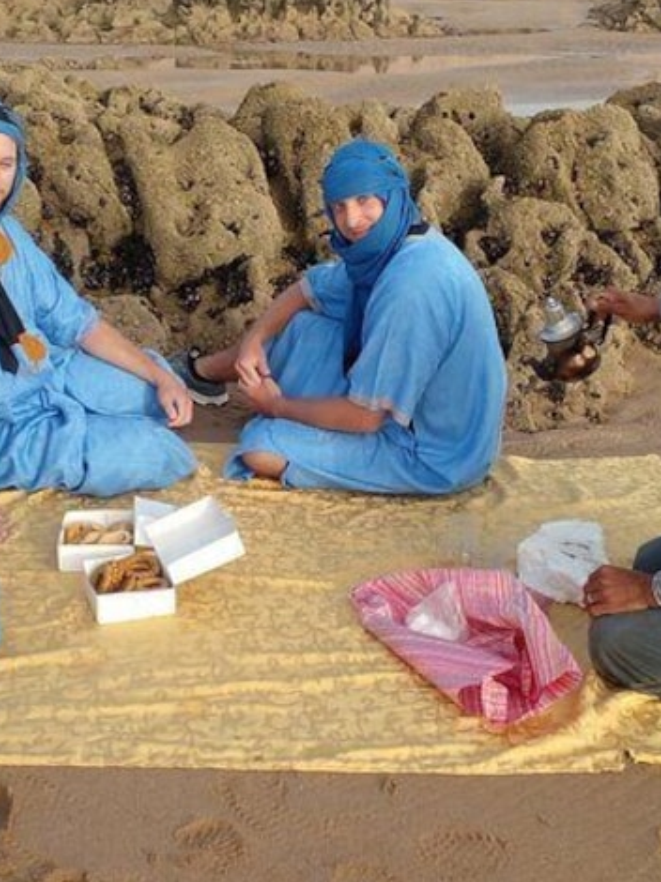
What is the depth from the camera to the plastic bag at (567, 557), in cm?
383.6
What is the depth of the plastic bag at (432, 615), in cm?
355.9
